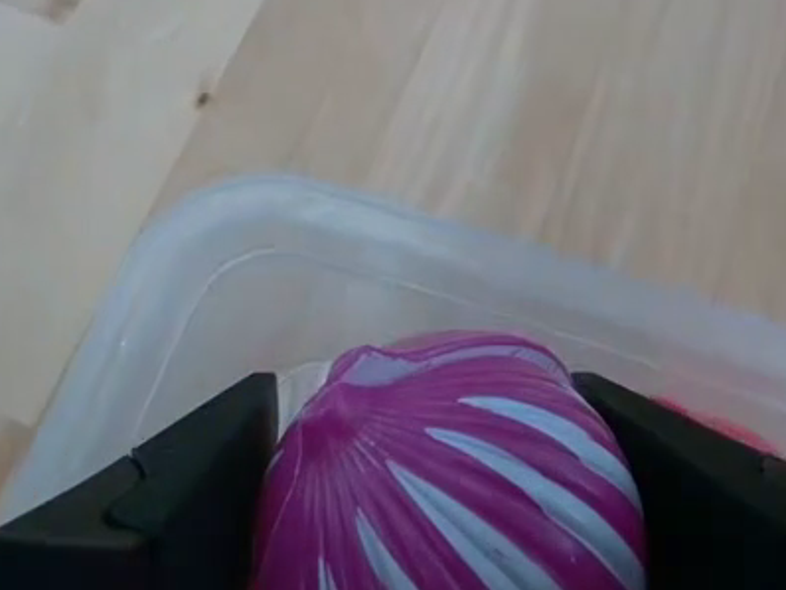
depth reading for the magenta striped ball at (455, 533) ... 73 mm
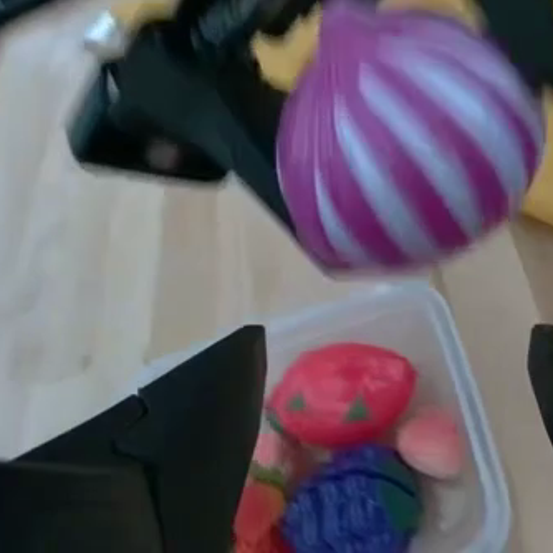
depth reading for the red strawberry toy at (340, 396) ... 231 mm
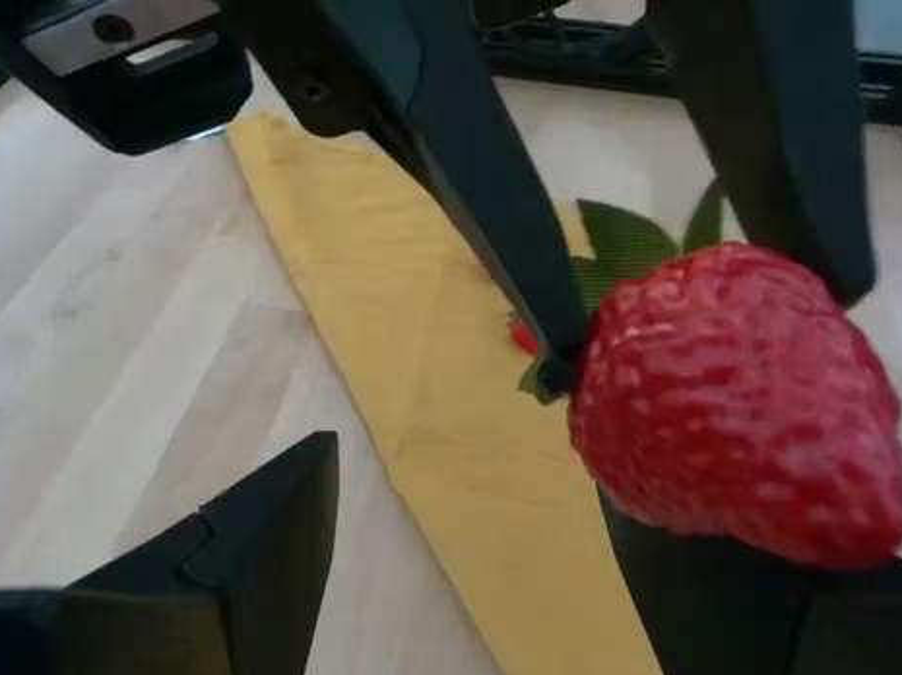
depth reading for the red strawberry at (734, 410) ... 56 mm
